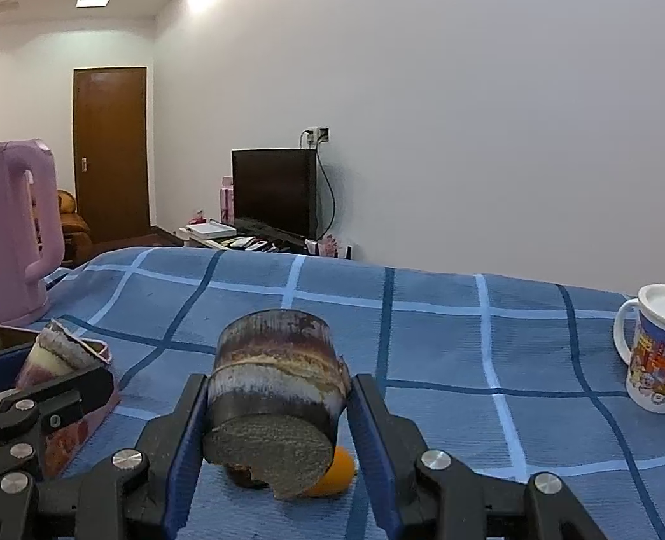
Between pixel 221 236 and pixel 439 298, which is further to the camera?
pixel 221 236

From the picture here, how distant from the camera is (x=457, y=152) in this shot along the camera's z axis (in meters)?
1.378

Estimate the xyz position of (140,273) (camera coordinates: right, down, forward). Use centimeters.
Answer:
(-23.7, 0.4, 44.5)

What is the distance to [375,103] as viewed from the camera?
1.626m

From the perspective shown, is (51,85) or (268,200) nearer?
(268,200)

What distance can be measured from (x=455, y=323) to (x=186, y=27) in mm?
3776

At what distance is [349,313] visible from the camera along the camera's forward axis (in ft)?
1.326

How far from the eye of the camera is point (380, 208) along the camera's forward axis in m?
1.719

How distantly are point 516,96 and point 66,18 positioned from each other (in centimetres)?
459.2

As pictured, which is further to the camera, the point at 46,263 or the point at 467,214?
the point at 467,214

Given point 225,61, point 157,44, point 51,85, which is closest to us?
point 225,61

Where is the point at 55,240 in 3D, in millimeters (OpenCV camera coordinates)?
(-310, -36, 360)

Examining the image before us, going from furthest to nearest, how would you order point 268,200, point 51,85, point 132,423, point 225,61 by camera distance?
point 51,85 → point 225,61 → point 268,200 → point 132,423

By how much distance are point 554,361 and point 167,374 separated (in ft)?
1.228

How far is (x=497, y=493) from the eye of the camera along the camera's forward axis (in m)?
0.071

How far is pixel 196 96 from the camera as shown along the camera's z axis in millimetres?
2981

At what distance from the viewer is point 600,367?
1.092ft

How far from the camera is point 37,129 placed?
311.7cm

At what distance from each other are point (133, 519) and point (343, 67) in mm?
1954

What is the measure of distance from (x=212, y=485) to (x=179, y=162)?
3692 millimetres

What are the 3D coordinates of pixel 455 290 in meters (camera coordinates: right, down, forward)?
(0.134, 0.022, 0.412)

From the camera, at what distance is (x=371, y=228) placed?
177.7 centimetres

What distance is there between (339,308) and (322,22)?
1.890 metres
